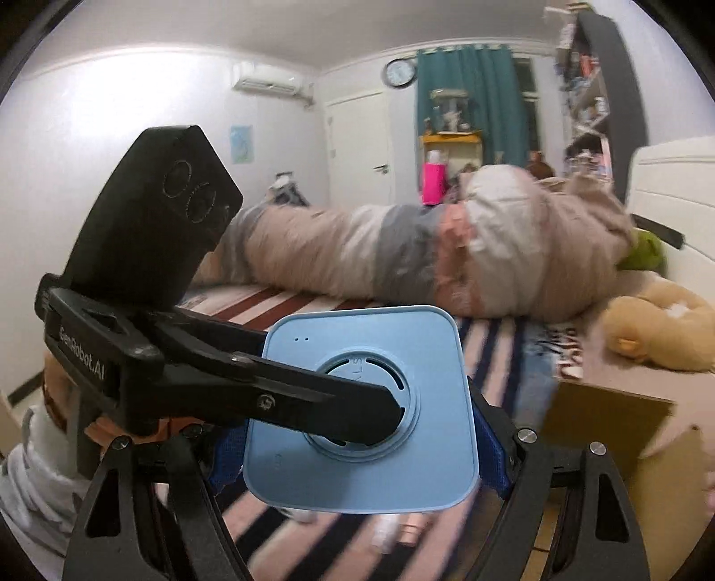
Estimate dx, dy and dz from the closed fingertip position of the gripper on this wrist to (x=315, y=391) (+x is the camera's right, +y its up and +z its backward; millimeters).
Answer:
(-11, 17, 70)

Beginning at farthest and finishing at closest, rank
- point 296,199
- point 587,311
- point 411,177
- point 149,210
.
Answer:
point 411,177 → point 296,199 → point 587,311 → point 149,210

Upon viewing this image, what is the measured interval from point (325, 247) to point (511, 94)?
2.719m

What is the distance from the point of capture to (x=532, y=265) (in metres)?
0.461

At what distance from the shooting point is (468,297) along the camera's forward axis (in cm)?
58.8

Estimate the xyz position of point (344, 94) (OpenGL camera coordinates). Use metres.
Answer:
(-0.158, 2.663, -2.743)

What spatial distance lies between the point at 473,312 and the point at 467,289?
0.189ft

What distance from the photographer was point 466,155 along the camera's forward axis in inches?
91.03

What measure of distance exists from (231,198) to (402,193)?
319.7 cm

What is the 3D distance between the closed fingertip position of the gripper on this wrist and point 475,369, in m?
0.394

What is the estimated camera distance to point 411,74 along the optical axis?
7.328ft

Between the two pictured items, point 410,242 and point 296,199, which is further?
point 296,199

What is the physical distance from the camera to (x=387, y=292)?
0.670 m

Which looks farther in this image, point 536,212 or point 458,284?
point 458,284

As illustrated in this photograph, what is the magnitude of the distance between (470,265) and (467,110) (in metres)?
2.507

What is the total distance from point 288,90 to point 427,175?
1906 millimetres

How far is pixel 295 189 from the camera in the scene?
96.82 inches

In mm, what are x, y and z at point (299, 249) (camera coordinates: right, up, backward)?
(-153, 146, -705)

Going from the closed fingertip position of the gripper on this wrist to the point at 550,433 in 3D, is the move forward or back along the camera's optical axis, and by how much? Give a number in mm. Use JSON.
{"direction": "forward", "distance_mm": 33}

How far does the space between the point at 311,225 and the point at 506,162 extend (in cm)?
242.9

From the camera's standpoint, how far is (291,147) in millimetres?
2750

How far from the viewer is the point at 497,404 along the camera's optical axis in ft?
1.205

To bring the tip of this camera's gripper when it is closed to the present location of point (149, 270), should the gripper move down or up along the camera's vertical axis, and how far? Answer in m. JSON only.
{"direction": "up", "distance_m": 0.050}

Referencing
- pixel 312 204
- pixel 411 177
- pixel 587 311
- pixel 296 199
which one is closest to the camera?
pixel 587 311

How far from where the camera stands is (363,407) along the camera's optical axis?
0.203 ft

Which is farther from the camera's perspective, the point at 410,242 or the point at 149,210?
the point at 410,242

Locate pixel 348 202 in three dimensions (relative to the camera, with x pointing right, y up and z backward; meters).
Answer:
(-0.110, 1.331, -3.415)
